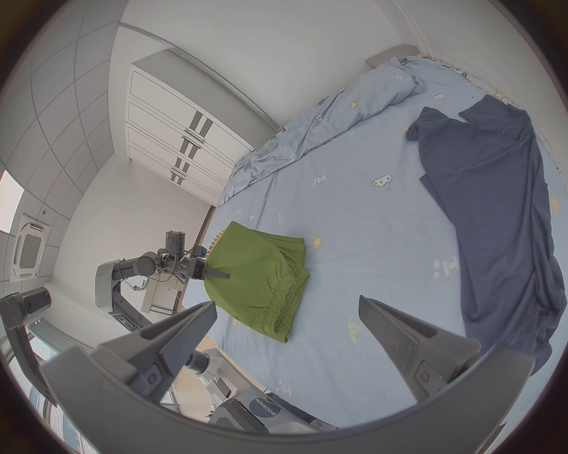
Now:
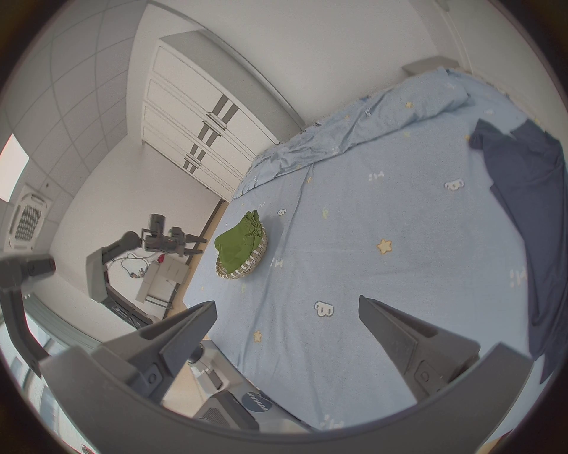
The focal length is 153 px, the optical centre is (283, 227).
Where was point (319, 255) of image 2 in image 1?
hidden
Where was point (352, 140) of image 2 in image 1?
[305, 146]
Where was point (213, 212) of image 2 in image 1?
[205, 219]
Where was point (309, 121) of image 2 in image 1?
[282, 124]
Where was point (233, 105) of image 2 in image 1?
[208, 119]
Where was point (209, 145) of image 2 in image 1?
[191, 158]
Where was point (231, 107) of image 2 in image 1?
[206, 122]
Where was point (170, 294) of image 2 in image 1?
[173, 302]
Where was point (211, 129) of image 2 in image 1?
[190, 143]
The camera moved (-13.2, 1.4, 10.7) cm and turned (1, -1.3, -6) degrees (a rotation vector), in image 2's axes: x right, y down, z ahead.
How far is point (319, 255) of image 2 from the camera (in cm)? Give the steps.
Match in image 1: hidden, so can't triangulate
Depth by eye: about 42.1 cm
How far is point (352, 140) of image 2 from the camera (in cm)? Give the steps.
Match in image 1: (305, 146)
Lens distortion: too large to triangulate
Depth by eye: about 56.2 cm
